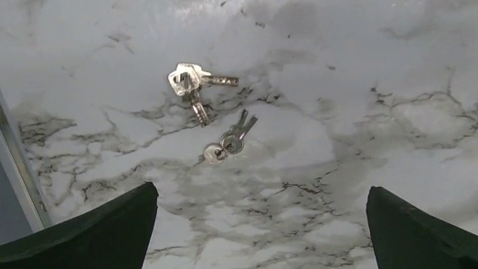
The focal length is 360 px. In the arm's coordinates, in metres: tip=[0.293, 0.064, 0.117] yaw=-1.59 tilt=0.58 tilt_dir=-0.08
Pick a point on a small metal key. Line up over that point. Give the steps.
Small metal key: at (232, 141)
Where the gripper would land: (261, 132)
Error right in the picture ≈ -0.021 m
Error up in the picture ≈ -0.006 m
Picture right, in the arm's axes = (cos(yaw), sin(yaw)) = (cos(-1.59), sin(-1.59)) = (-0.019, -1.000)
Picture up, in the arm's axes = (-sin(yaw), cos(yaw)) = (1.000, -0.019)
Move = error right * picture right + error up * picture up = -0.021 * (-0.019, -1.000) + (-0.006) * (1.000, -0.019) = (-0.006, 0.021) m
Goal = tip + move = (0.293, 0.064) + (-0.006, 0.021) = (0.287, 0.085) m
Length of the move = sqrt((-0.006)^2 + 0.021^2) = 0.022 m
Lined up already (within 0.02 m)? 0.022 >= 0.02, so no
